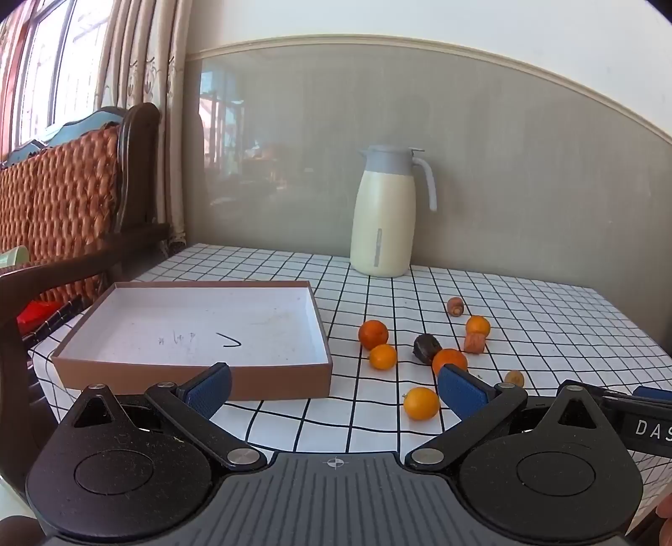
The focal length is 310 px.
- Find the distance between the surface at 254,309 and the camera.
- 483 millimeters
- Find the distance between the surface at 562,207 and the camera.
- 651 millimeters
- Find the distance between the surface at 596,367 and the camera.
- 364 millimeters
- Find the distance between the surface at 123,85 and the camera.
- 598 millimeters
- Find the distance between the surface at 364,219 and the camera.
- 626 millimeters
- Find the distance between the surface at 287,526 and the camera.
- 42 millimeters
